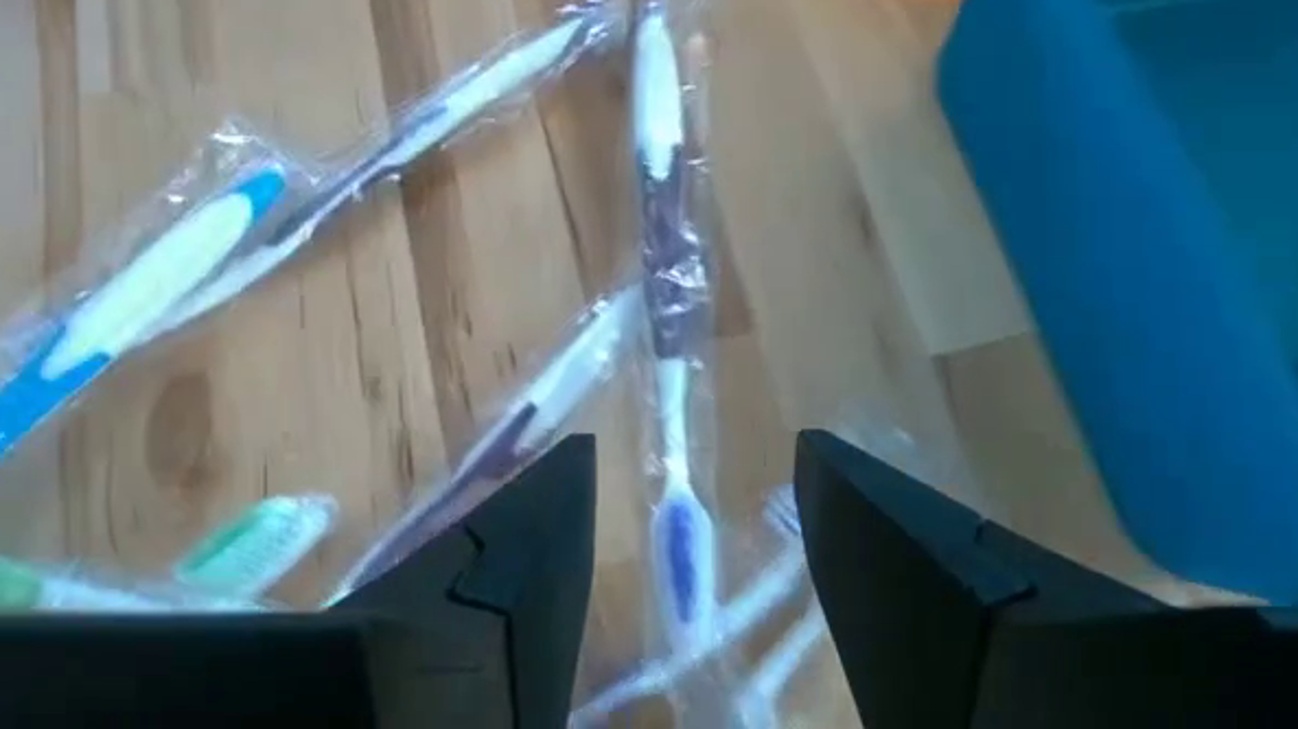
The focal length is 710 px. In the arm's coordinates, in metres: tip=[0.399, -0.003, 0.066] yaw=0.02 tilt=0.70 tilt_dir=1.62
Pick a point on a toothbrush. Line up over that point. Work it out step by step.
Toothbrush: pixel (97, 331)
Going straight down, the gripper lands at: (690, 507)
Gap right in the image ≈ -0.142 m
Gap up in the image ≈ 0.039 m
Image right, in the arm's axes = (cos(yaw), sin(yaw)) = (cos(0.02), sin(0.02)) = (1.000, 0.020)
Image up, in the arm's axes = (-sin(yaw), cos(yaw)) = (-0.020, 1.000)
Move = gap right × image right + gap up × image up = -0.142 × (1.000, 0.020) + 0.039 × (-0.020, 1.000) = (-0.143, 0.036) m
Target = tip + move = (0.399, -0.003) + (-0.143, 0.036) = (0.256, 0.033) m
Length of the move = √((-0.143)² + 0.036²) = 0.147 m
Lined up before the move (within 0.02 m)? 0.147 ≥ 0.02, so no
